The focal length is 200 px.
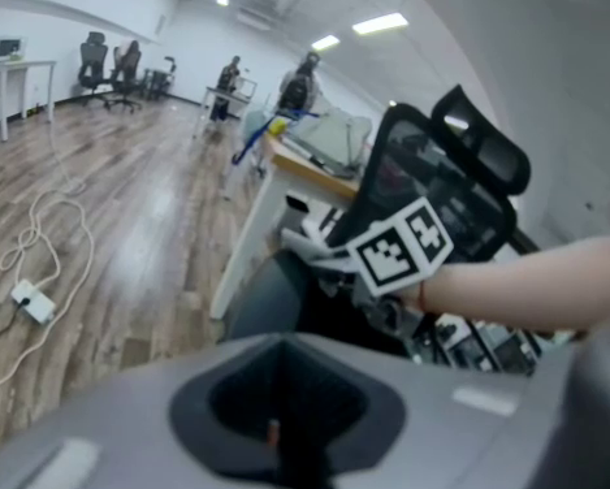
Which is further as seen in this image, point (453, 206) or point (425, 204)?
point (453, 206)

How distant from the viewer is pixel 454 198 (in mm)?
452

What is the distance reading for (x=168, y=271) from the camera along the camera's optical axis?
2.672 feet

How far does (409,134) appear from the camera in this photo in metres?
0.41

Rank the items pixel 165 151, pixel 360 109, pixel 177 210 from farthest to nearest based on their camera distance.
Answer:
pixel 360 109 → pixel 165 151 → pixel 177 210

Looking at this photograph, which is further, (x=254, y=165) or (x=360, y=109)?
(x=360, y=109)

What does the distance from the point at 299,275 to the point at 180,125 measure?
3.53 meters

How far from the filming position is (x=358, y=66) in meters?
3.75

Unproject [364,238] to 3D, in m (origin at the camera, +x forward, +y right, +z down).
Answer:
(0.204, 0.063, -0.006)

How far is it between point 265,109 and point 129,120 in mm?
2926

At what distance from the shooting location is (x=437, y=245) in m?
0.19

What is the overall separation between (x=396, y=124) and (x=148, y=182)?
1621 mm

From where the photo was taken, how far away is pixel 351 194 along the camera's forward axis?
47.4 centimetres

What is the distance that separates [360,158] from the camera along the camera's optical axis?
1.968 ft

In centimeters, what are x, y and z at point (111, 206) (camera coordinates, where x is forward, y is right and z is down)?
(84.0, -117.5, -23.2)

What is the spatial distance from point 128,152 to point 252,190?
1.32m

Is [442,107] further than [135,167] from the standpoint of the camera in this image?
No

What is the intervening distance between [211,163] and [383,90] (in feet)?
16.25

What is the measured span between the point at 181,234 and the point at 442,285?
3.986ft

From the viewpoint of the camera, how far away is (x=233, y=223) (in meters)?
1.37

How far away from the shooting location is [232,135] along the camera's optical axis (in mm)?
3293

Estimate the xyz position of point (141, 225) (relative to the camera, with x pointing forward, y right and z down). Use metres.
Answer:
(0.888, -0.936, -0.105)

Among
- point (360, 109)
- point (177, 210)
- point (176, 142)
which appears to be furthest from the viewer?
point (360, 109)
